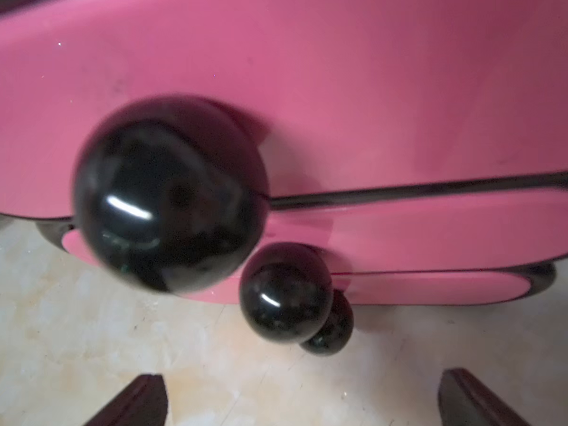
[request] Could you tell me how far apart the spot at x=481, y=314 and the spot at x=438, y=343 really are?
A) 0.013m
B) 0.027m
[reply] B)
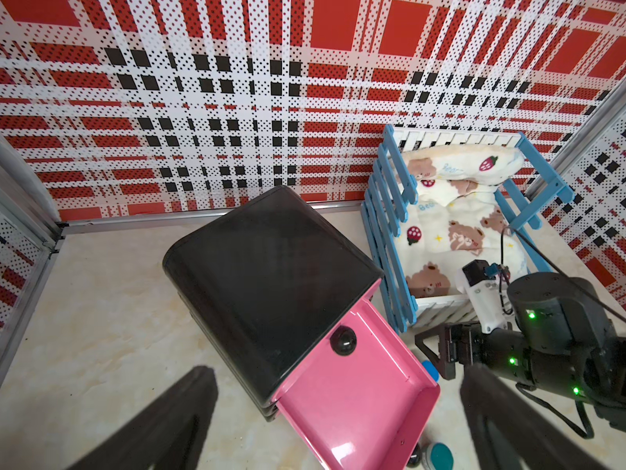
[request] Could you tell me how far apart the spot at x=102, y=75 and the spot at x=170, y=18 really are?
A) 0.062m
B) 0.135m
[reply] B)
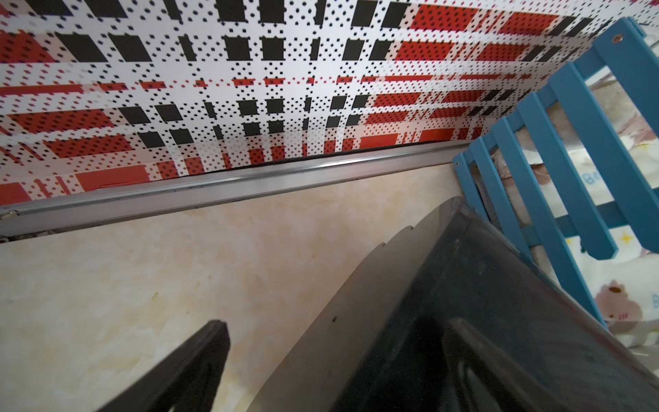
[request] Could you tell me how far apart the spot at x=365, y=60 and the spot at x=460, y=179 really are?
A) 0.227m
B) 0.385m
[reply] A)
